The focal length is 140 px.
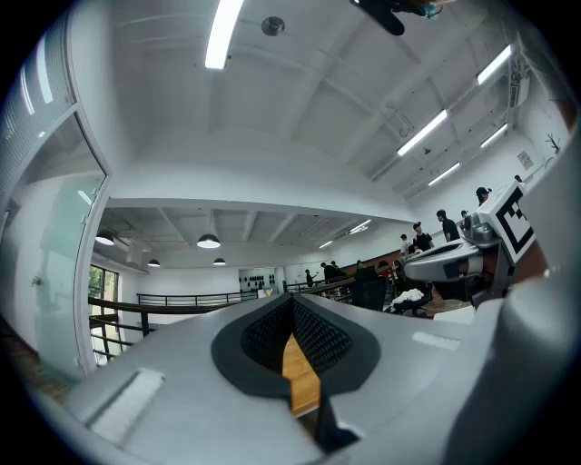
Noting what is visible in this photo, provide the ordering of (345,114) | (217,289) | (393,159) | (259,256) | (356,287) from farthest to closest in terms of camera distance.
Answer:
(259,256) → (217,289) → (393,159) → (345,114) → (356,287)

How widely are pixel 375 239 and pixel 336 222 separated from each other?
2167 millimetres

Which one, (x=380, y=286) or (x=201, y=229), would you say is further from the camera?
(x=201, y=229)

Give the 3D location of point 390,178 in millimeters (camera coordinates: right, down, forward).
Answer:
(3202, -1618, 3736)

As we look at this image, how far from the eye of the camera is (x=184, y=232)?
15.325ft

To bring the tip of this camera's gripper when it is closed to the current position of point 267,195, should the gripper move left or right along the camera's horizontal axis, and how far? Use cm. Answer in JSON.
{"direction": "left", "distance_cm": 34.1}

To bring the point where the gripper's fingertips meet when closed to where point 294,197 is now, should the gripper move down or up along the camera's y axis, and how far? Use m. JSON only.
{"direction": "up", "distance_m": 0.508}

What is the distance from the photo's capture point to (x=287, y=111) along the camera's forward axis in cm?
196.2

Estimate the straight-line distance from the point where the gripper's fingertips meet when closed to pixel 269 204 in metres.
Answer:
1.73

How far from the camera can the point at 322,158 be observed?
2.84 metres

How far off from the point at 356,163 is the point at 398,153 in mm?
1348

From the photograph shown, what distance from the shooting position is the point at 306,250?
7.85 m

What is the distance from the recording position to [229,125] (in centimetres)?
197.2

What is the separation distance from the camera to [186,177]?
141.3 centimetres

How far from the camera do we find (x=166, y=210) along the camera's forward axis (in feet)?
10.41

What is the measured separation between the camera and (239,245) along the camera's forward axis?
6.71 metres

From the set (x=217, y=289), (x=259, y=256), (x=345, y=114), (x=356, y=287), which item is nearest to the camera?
(x=356, y=287)

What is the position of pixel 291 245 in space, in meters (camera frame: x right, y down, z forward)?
(-0.013, 1.022, 7.946)

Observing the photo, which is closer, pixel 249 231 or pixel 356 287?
pixel 356 287

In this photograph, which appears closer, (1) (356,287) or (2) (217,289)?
(1) (356,287)

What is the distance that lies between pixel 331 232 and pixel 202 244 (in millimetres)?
5938

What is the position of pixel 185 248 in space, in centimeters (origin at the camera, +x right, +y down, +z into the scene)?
(-507.8, 96.5, 553.7)

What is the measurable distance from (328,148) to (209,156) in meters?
2.42

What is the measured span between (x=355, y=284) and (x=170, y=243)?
23.357 ft

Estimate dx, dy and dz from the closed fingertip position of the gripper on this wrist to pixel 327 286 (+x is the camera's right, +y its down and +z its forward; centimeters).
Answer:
(45.5, 71.5, 158.0)

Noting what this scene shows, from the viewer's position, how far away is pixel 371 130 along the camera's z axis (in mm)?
2211

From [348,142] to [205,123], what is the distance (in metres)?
2.85
